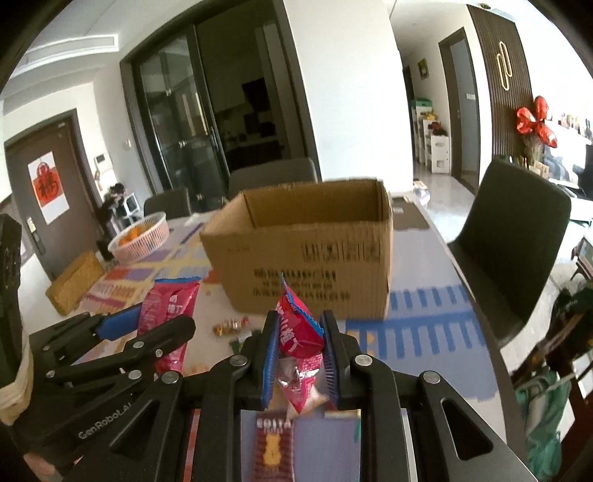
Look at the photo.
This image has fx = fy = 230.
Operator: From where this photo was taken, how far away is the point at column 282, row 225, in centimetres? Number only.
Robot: 40.2
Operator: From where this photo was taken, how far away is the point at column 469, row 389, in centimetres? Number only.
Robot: 17.0
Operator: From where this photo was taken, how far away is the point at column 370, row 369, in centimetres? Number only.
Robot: 6.8
